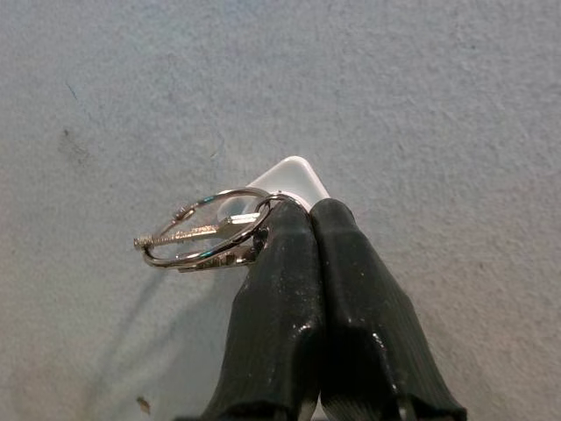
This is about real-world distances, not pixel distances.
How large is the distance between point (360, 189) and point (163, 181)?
78mm

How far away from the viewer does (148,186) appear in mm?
144

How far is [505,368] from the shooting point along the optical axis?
0.341 feet

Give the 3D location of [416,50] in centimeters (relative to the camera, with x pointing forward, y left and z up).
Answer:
(10.4, -4.1, 4.6)

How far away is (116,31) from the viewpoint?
14.2cm

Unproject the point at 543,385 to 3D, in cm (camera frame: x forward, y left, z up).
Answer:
(10.1, -7.6, -5.1)

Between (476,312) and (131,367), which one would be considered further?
(131,367)

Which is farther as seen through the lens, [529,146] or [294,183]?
[294,183]

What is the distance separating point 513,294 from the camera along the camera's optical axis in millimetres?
101

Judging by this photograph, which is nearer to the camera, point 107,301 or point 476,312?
point 476,312

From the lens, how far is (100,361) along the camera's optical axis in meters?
0.166

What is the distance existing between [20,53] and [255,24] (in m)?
0.121

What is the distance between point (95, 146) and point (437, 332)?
0.151 metres

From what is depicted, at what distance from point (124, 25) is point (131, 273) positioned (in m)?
0.101

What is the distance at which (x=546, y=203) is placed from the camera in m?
0.096

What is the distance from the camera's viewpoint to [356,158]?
11.2 cm

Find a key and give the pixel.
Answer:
(205, 229)

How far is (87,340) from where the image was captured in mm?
168
